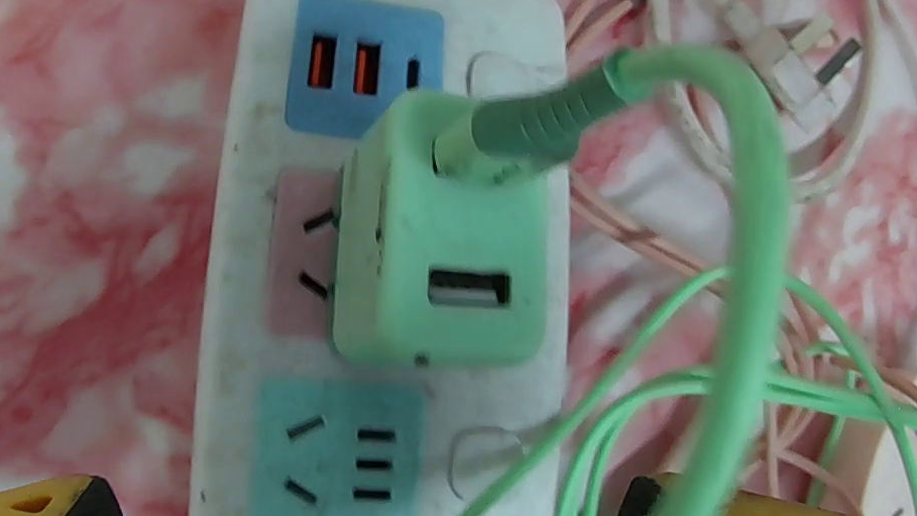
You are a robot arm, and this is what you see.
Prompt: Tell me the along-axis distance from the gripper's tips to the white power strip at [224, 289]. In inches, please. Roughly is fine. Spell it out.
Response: two inches

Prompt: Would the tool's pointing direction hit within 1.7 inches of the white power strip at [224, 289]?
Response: yep

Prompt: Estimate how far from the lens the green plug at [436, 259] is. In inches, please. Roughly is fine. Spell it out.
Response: four inches

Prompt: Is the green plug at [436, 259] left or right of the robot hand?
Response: right

